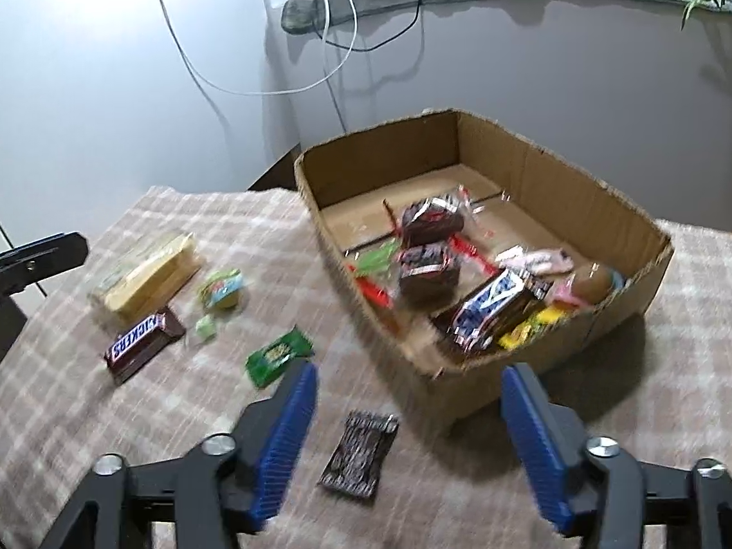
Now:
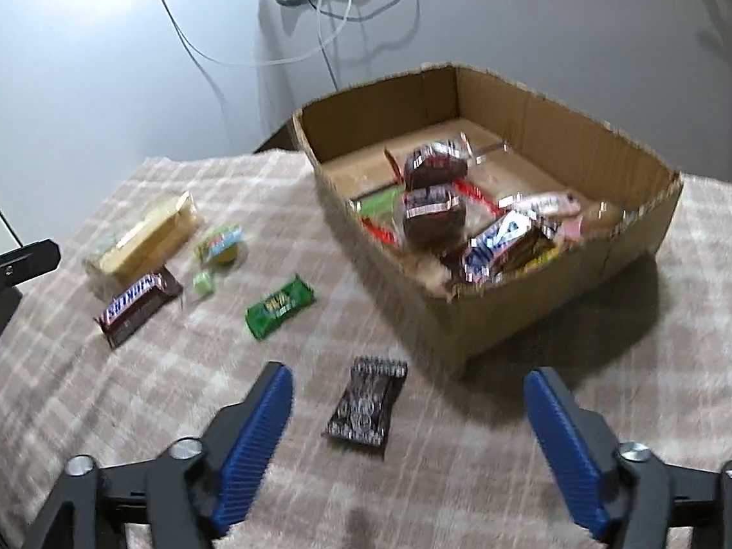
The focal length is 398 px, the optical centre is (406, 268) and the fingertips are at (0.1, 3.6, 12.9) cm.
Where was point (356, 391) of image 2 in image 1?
[350, 445]
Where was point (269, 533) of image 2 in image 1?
out of view
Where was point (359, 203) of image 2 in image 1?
[357, 254]
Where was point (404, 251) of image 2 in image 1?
[399, 308]
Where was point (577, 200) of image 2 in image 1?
[571, 257]
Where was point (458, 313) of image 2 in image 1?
[443, 388]
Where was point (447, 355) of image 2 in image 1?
[436, 415]
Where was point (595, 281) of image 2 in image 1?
[580, 346]
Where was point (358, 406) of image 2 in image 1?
[351, 459]
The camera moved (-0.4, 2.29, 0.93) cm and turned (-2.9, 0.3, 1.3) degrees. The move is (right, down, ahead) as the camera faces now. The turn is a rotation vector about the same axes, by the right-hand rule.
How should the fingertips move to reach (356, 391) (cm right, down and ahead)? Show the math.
Match in image 1: (350, 445)
Lens distortion: too large to triangulate
Depth ≈ 18.1 cm
Right of the camera ≈ -2.4 cm
Down from the camera ≈ 5.9 cm
From the fingertips = (right, down, depth) − fingertips = (-2.4, 5.9, 18.1) − (0.1, 3.6, 12.9) = (-2.5, 2.3, 5.2) cm
If I closed now, would that point be between the fingertips? no
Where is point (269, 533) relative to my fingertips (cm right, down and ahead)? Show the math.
Match in image 1: out of view, so can't triangulate
Depth ≈ 13.7 cm
Right of the camera ≈ -6.0 cm
Down from the camera ≈ 11.5 cm
From the fingertips = (right, down, depth) − fingertips = (-6.0, 11.5, 13.7) − (0.1, 3.6, 12.9) = (-6.1, 7.9, 0.8) cm
If I closed now, would that point be between the fingertips? no
